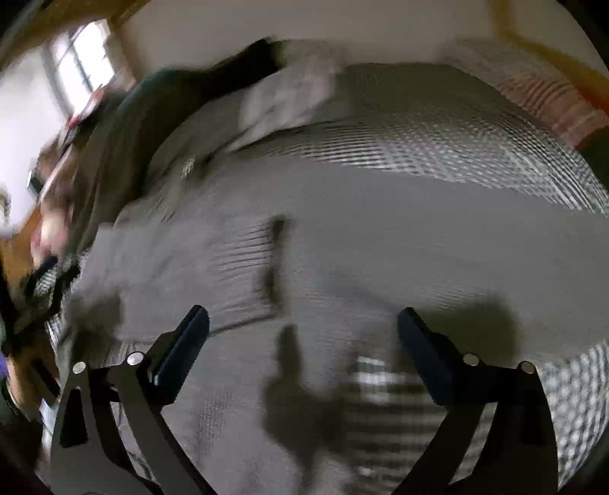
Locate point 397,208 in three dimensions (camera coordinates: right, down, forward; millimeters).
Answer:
(81, -34, 186)

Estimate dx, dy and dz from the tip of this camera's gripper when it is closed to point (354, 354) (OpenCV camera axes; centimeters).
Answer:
(3.0, 2.7, 0.0)

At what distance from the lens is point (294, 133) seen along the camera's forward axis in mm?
395

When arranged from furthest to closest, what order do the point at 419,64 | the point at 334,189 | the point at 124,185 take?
the point at 419,64 → the point at 124,185 → the point at 334,189

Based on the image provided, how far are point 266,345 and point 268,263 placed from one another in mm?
68

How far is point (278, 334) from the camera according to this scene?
0.15 metres

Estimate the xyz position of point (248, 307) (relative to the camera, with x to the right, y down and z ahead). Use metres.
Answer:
(-0.040, 0.043, 0.167)

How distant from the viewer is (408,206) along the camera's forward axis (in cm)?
18.4

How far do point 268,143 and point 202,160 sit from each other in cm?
13.2

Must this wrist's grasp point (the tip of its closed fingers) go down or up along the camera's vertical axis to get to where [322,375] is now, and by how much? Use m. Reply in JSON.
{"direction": "down", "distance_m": 0.039}

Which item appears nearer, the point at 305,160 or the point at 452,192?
the point at 452,192

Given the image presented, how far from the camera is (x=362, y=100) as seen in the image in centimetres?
45.3

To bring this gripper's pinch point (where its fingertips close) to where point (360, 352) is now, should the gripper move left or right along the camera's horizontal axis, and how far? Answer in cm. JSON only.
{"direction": "right", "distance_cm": 3.4}

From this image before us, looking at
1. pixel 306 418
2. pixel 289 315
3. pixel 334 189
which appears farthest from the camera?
pixel 334 189

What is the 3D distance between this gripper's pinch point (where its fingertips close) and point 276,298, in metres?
0.04

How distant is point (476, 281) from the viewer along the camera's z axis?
126 mm

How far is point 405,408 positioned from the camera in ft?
0.35

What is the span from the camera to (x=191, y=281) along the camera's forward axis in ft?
0.69

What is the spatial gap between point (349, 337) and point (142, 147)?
22.08 inches

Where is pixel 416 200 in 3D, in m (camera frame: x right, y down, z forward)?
(0.099, -0.042, 0.186)

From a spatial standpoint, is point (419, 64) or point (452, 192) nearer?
point (452, 192)

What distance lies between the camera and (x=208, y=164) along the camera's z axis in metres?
0.38

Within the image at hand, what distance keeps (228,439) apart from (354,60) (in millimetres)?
1198

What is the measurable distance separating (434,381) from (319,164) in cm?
25.5

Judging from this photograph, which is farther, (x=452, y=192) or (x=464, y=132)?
(x=464, y=132)

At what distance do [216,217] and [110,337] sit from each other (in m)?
0.21

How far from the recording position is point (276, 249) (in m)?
0.20
